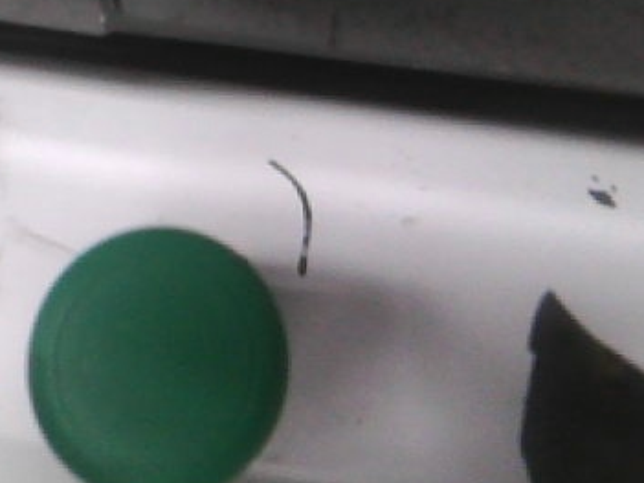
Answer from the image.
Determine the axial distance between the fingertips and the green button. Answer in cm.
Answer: 1.6 cm
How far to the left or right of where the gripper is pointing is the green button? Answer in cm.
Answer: left: 1.1 cm
